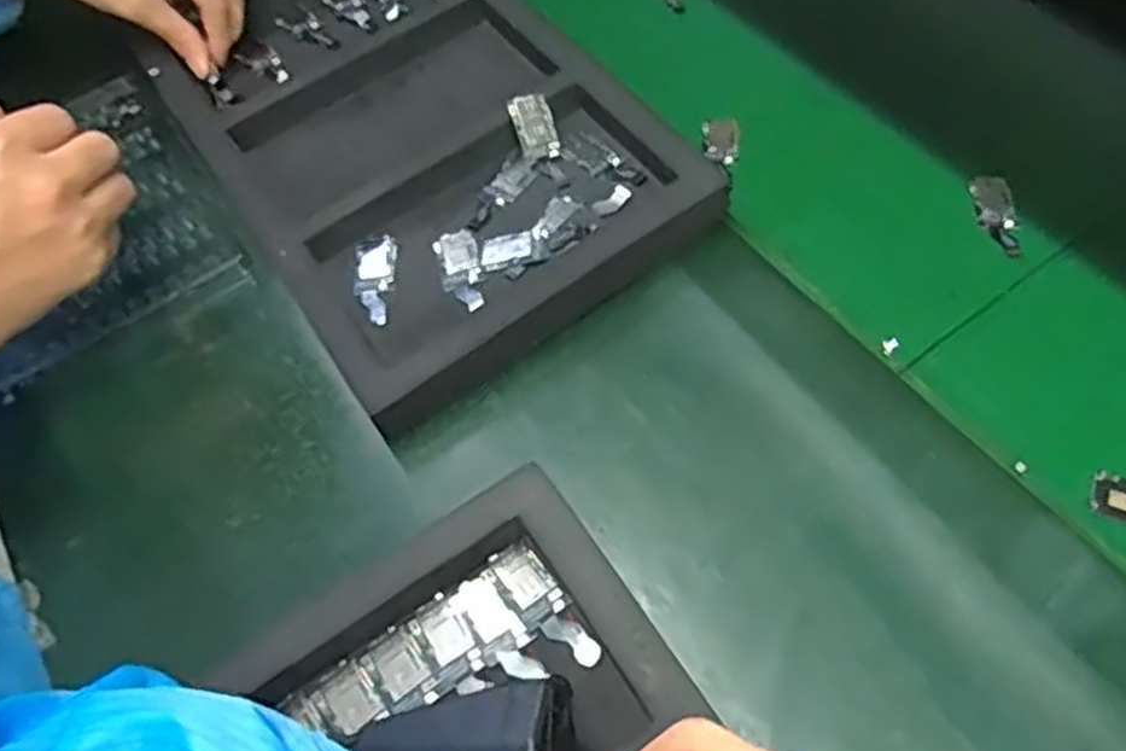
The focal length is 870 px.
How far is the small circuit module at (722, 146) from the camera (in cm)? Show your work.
Edge pixels: (729, 118), (729, 168)
True size ≈ 3.1 cm
Apparent size = 168 - 118 = 50 px
Distance = focal length * true size / apparent size = 870 * 3.1 / 50 = 53.9 cm
